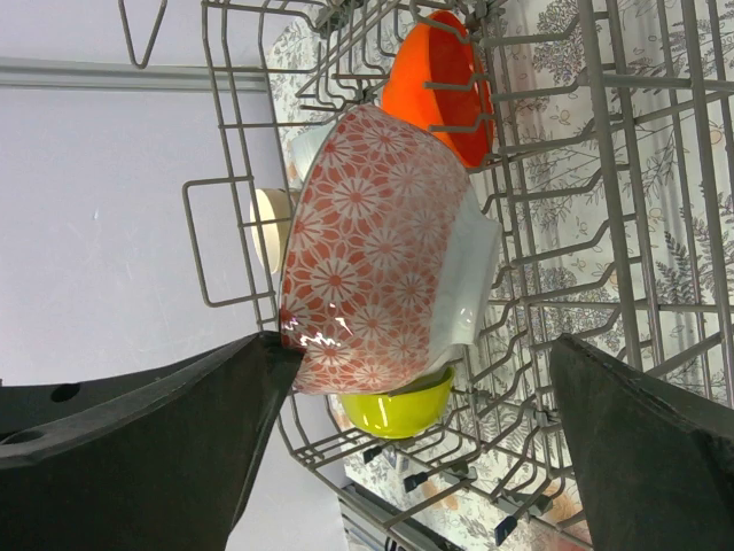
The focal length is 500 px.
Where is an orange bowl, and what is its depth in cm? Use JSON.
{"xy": [435, 57], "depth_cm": 31.4}
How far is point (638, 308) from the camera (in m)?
0.339
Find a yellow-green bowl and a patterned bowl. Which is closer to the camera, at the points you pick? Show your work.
Yellow-green bowl: pixel (397, 416), depth ≈ 41.3 cm
Patterned bowl: pixel (390, 257), depth ≈ 15.0 cm
Compare the depths: 15.0 < 41.3
Answer: patterned bowl
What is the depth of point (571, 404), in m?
0.128
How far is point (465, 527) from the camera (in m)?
0.576
